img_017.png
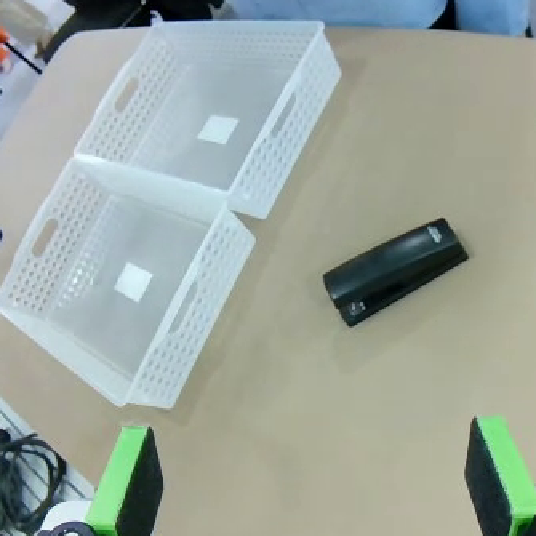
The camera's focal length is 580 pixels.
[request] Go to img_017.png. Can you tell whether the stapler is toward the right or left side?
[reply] Right.
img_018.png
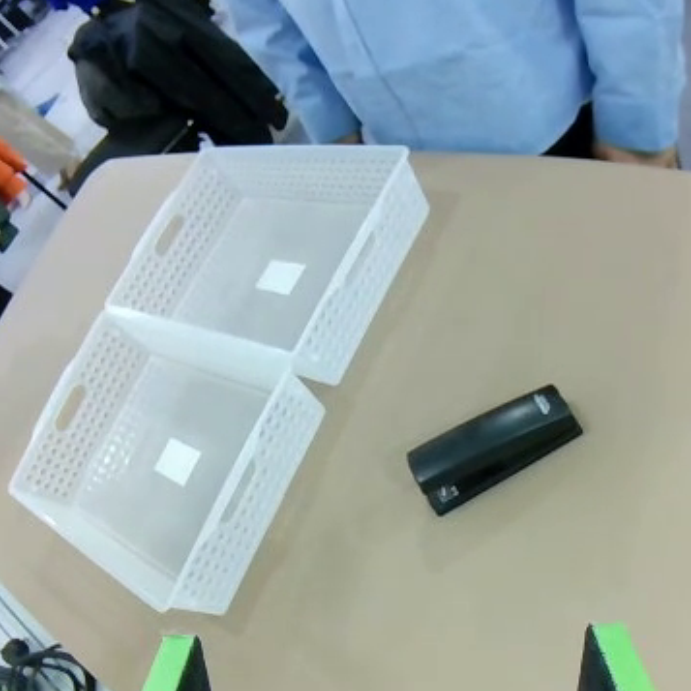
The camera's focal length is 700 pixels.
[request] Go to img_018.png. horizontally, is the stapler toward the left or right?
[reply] Right.
